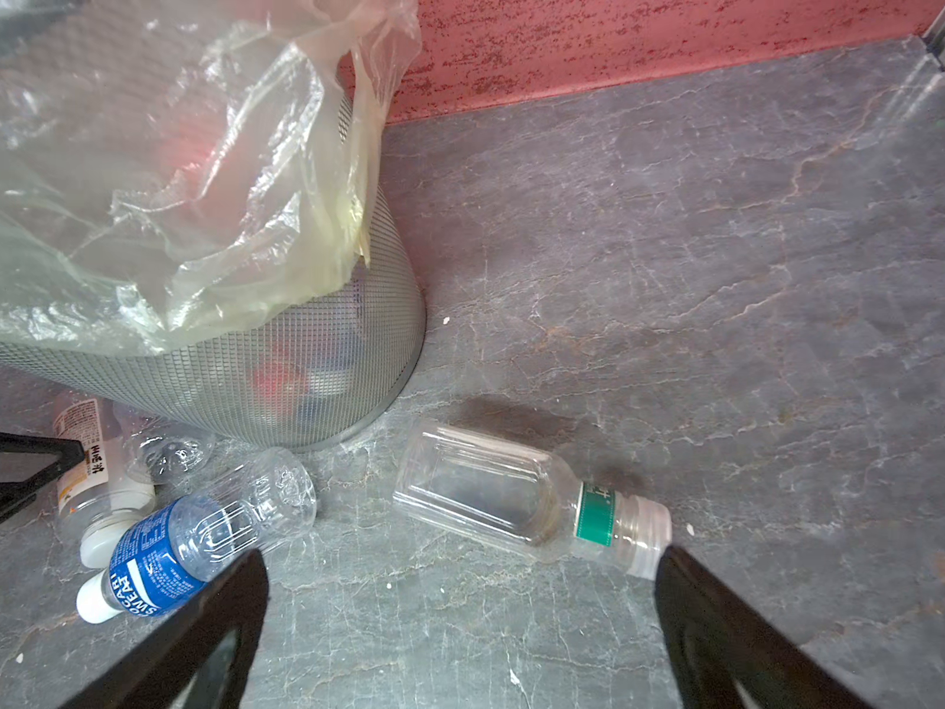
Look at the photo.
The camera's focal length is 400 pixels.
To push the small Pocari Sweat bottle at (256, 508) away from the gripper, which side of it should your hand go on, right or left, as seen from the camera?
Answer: right
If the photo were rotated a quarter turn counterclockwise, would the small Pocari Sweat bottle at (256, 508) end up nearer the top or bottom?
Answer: bottom
